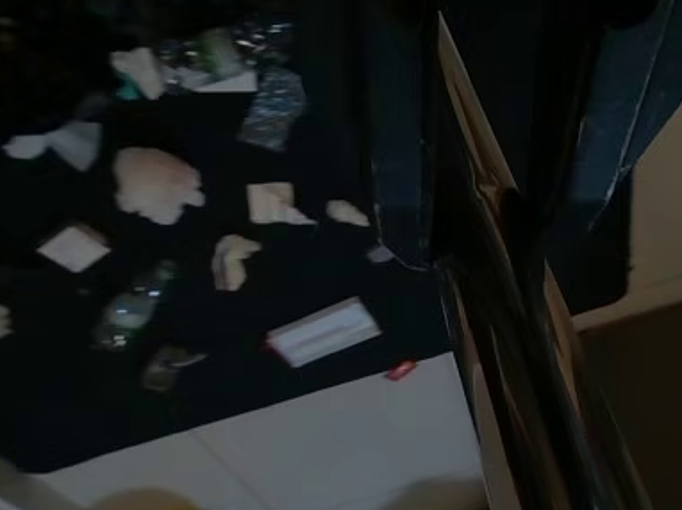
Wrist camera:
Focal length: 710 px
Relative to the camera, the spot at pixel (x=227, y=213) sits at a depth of 944 mm.
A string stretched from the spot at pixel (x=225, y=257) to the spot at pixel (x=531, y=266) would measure 912 mm.
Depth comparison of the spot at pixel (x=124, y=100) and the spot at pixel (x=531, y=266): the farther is the spot at pixel (x=124, y=100).
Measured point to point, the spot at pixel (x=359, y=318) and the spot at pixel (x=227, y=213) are 289 mm apart.
